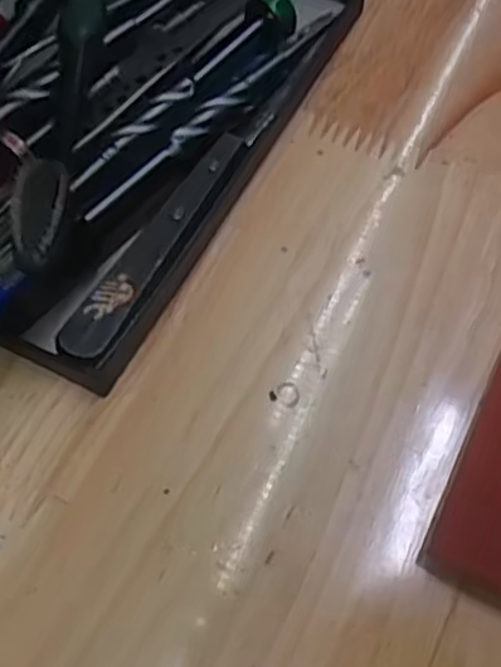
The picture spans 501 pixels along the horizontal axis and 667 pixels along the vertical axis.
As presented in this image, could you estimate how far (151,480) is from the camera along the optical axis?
0.178m

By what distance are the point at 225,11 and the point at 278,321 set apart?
11.5 cm

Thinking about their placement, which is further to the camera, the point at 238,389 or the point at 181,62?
the point at 181,62

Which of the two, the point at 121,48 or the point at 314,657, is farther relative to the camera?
the point at 121,48

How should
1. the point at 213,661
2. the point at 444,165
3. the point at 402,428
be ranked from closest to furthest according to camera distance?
the point at 213,661 → the point at 402,428 → the point at 444,165

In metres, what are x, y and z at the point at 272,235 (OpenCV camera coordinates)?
(0.007, -0.029, 0.215)

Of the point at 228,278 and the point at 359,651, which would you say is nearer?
the point at 359,651

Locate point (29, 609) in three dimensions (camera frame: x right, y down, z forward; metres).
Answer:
(-0.053, 0.066, 0.162)

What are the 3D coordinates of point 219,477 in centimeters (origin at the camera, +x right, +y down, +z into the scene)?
(-0.8, 3.7, 17.8)

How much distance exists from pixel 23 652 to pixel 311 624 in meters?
0.068

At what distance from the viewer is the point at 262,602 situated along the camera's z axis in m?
0.163

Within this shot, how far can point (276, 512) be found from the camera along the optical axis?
17.3 centimetres

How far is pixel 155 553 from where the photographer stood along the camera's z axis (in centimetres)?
16.8

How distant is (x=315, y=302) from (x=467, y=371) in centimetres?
4.6

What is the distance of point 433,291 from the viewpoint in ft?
0.678

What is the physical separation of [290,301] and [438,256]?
0.047m

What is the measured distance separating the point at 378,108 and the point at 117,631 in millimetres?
182

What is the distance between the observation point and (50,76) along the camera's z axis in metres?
0.211

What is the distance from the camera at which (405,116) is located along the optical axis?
23.8 cm

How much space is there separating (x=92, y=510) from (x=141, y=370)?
0.041m

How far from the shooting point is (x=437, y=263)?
21.2 cm

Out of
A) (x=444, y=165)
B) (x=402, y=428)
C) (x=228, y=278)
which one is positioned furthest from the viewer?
(x=444, y=165)

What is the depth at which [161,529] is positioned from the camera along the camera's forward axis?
0.171 m
